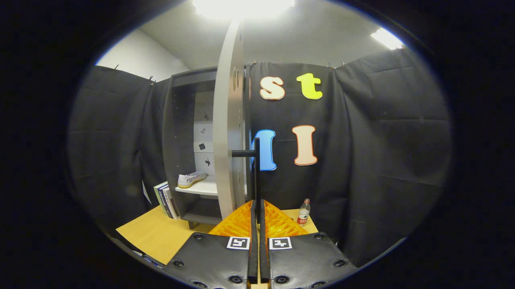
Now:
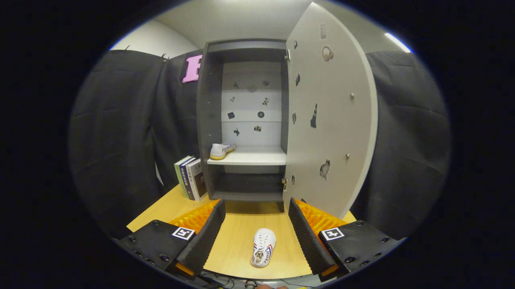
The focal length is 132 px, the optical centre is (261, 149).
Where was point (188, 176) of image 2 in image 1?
[165, 198]
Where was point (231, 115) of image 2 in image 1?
[202, 146]
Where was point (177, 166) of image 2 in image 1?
[156, 189]
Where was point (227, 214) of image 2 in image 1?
hidden
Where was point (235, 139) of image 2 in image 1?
[207, 168]
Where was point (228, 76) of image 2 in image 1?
[200, 106]
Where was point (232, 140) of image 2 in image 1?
[204, 169]
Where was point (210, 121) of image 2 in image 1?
[178, 153]
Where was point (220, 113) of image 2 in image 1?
[192, 144]
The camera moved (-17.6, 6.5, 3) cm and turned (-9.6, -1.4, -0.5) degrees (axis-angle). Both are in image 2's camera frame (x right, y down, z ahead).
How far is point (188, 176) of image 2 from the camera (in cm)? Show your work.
In image 1: (165, 198)
Lens distortion: too large to triangulate
Depth ≈ 62.6 cm
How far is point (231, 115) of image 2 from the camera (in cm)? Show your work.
In image 1: (202, 146)
Lens distortion: too large to triangulate
Depth ≈ 73.9 cm
